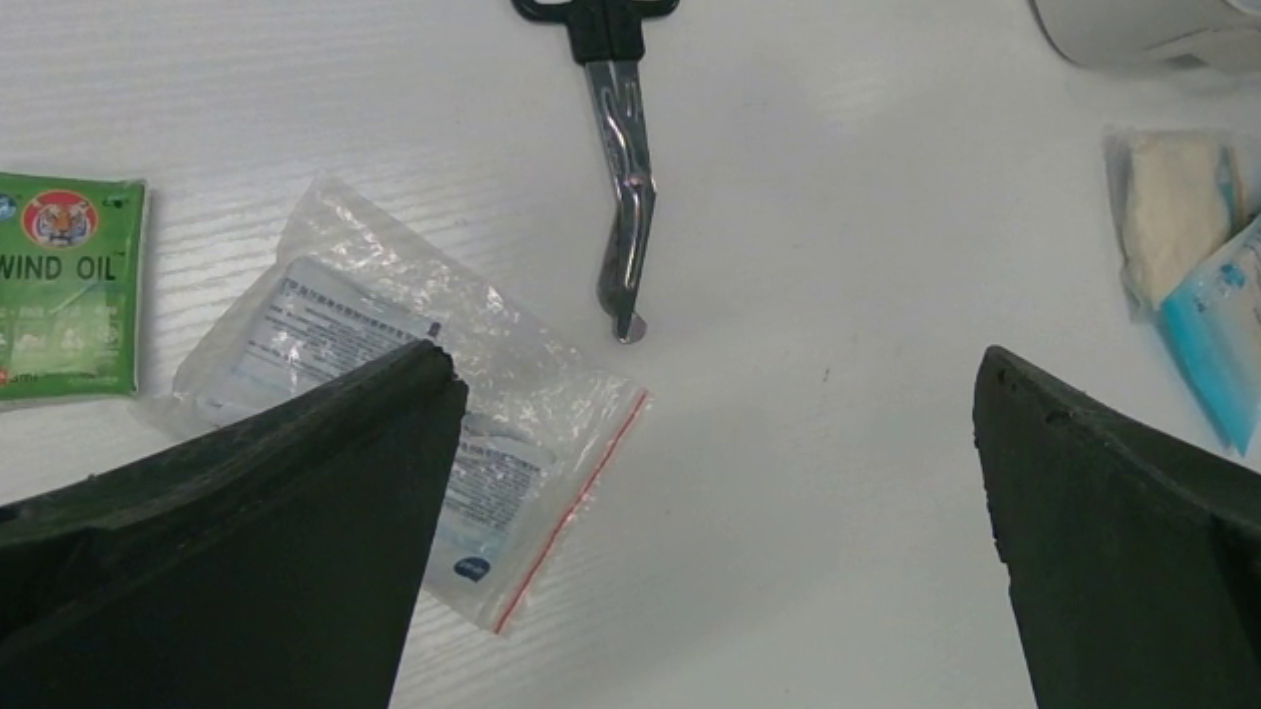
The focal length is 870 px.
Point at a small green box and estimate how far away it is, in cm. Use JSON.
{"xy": [57, 229], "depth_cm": 21.7}
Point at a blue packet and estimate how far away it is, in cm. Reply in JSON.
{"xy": [1249, 311], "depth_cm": 42.7}
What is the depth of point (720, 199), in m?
0.320
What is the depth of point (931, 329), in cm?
35.7
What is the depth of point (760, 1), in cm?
33.6
